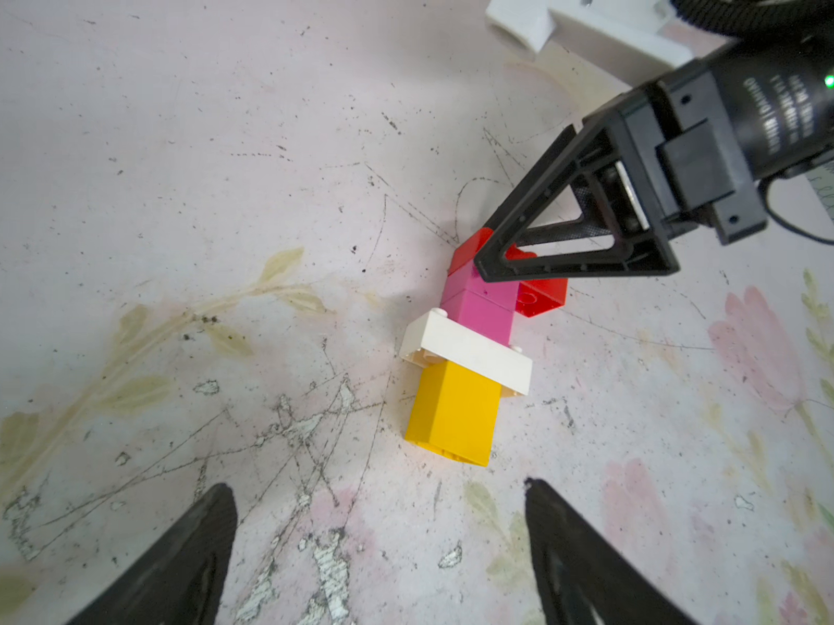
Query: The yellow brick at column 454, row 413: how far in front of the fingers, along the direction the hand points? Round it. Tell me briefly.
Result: That'd be 7 cm.
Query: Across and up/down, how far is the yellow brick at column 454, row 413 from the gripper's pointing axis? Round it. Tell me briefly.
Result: You'd move 4 cm right and 3 cm down.
